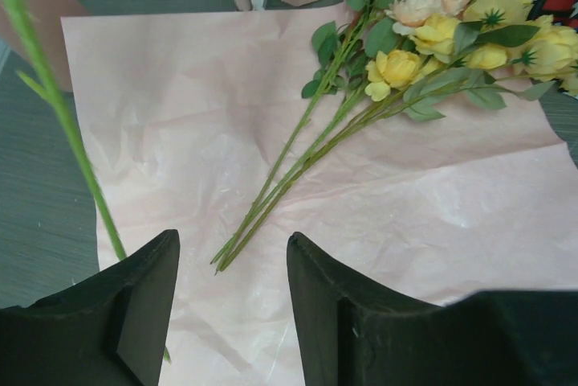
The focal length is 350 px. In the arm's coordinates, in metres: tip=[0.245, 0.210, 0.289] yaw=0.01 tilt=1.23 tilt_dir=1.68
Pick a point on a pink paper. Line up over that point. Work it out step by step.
Pink paper: pixel (438, 203)
Going straight down, the gripper lands at: (300, 288)
Error right in the picture: about 0.157 m
Error up in the picture: about 0.085 m
Picture right, in the arm's axes = (cos(yaw), sin(yaw)) = (cos(0.01), sin(0.01)) = (1.000, 0.010)
Picture up, in the arm's axes = (-sin(yaw), cos(yaw)) = (-0.010, 1.000)
Move = error right * picture right + error up * picture up = 0.157 * (1.000, 0.010) + 0.085 * (-0.010, 1.000) = (0.156, 0.087) m
Goal = tip + move = (0.245, 0.210) + (0.156, 0.087) = (0.401, 0.297) m
Distance to move = sqrt(0.156^2 + 0.087^2) = 0.179 m
Lined up before moving (within 0.02 m)? 0.179 >= 0.02, so no
